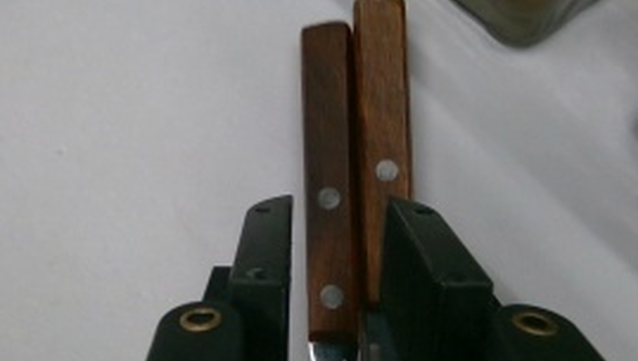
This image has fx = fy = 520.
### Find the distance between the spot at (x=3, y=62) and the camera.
17.4 cm.

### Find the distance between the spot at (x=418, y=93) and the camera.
16.3 cm.

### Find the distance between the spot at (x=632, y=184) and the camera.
14.8 cm.

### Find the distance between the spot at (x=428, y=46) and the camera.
17.1 cm.

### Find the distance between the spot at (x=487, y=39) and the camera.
17.1 cm.

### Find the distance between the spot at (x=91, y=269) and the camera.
14.2 cm.

